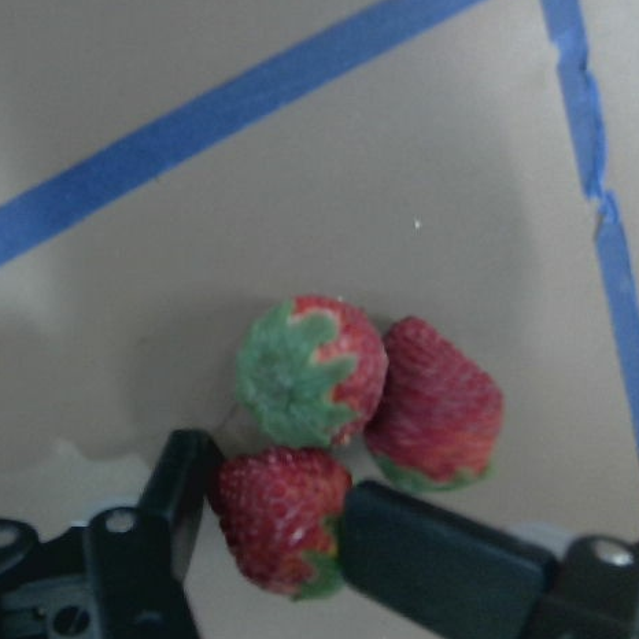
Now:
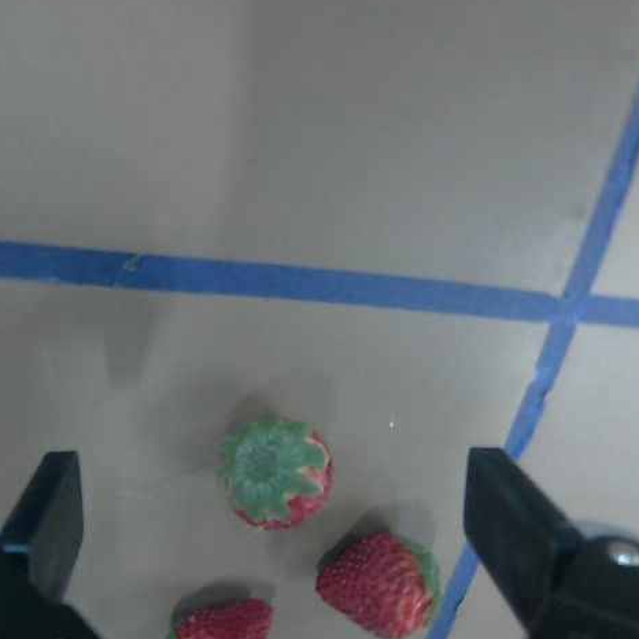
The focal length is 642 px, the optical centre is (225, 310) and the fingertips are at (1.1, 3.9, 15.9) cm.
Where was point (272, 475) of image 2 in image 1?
[293, 391]
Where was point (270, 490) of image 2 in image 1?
[306, 407]
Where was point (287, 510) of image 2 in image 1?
[343, 408]
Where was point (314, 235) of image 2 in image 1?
[153, 62]
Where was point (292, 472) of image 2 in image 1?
[307, 369]
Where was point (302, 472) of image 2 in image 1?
[316, 360]
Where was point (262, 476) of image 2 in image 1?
[287, 400]
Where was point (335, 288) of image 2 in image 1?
[230, 111]
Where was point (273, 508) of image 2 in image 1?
[327, 419]
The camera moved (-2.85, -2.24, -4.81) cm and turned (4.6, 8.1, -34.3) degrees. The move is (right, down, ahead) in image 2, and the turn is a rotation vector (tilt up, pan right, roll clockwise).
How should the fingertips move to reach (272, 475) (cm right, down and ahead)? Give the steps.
Same point in image 1: (293, 391)
Lens distortion: small
With the camera's turn undone = (293, 391) rotated by (-4.6, -8.1, 34.3) degrees = (134, 439)
Parallax in x = 134 − 272 = -138 px
Pixels from centre = 134 − 225 = -91 px
Depth = (focal length × move right − pixels from centre × move ahead) ÷ parallax = (642 × (-2.85) − (-91) × (-4.81)) ÷ (-138) = (-1829.7 − 437.71) ÷ (-138) = -2267.41 ÷ (-138) = 16.4 cm
Right of the camera = (x − centre x) × depth ÷ focal length = (272 − 225) × 16.4 ÷ 642 = 1.2 cm
Down from the camera = (y − centre y) × depth ÷ focal length = (475 − 310) × 16.4 ÷ 642 = 4.2 cm
From the fingertips = (right, down, depth) − fingertips = (1.2, 4.2, 16.4) − (1.1, 3.9, 15.9) = (0.1, 0.3, 0.5) cm
Is that point where the fingertips would close? yes
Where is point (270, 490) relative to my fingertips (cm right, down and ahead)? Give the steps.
Same point in image 1: (306, 407)
Lens distortion: small
With the camera's turn undone = (306, 407) rotated by (-4.6, -8.1, 34.3) degrees = (136, 460)
Parallax in x = 136 − 270 = -134 px
Pixels from centre = 136 − 225 = -89 px
Depth = (focal length × move right − pixels from centre × move ahead) ÷ parallax = (642 × (-2.85) − (-89) × (-4.81)) ÷ (-134) = (-1829.7 − 428.09) ÷ (-134) = -2257.79 ÷ (-134) = 16.8 cm
Right of the camera = (x − centre x) × depth ÷ focal length = (270 − 225) × 16.8 ÷ 642 = 1.2 cm
Down from the camera = (y − centre y) × depth ÷ focal length = (490 − 310) × 16.8 ÷ 642 = 4.7 cm
From the fingertips = (right, down, depth) − fingertips = (1.2, 4.7, 16.8) − (1.1, 3.9, 15.9) = (0.1, 0.8, 0.9) cm
Is that point where the fingertips would close? maybe
